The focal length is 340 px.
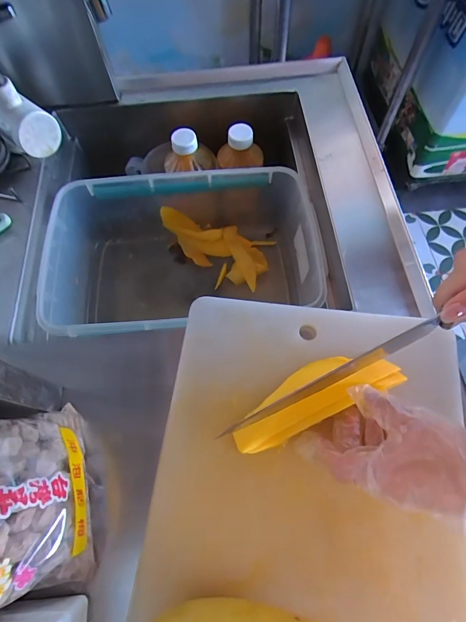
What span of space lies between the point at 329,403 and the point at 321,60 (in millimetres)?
570

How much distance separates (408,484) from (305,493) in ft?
0.321

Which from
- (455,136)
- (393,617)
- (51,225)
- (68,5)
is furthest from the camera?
(455,136)

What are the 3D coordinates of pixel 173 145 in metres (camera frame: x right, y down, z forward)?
(-0.096, -0.269, 0.552)

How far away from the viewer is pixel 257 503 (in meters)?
0.310

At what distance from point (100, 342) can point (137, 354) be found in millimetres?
47

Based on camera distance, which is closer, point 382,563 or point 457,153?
point 382,563

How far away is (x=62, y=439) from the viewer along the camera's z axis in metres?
0.303

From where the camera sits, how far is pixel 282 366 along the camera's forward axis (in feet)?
1.167

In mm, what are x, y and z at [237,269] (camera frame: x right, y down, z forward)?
(8, -69, 575)

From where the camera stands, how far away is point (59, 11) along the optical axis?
544 mm

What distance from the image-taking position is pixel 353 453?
27.5 cm

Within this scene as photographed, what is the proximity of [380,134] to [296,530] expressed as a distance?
1.512m

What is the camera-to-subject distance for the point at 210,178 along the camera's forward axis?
20.99 inches

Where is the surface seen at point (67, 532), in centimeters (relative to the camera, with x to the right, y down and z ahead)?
(-13.1, 17.6, 27.0)

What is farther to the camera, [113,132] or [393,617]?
[113,132]

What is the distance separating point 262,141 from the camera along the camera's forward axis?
65.0cm

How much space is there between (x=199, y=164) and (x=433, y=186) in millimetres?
1305

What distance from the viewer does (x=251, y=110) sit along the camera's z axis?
0.589 metres

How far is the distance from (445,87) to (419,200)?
18.86 inches

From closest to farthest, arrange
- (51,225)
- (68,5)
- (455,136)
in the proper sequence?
(51,225) → (68,5) → (455,136)

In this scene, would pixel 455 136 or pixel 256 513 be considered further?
pixel 455 136

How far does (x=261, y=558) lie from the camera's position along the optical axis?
294 millimetres
